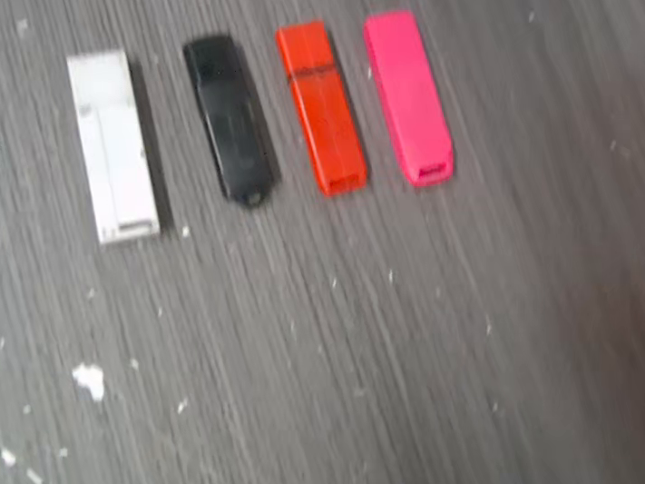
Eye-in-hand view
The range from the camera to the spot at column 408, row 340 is 203 millimetres.
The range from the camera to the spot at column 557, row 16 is 235 millimetres.
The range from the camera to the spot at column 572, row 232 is 220 millimetres.
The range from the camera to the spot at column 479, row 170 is 218 millimetres.
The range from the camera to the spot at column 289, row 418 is 192 millimetres.
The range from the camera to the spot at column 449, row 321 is 206 millimetres.
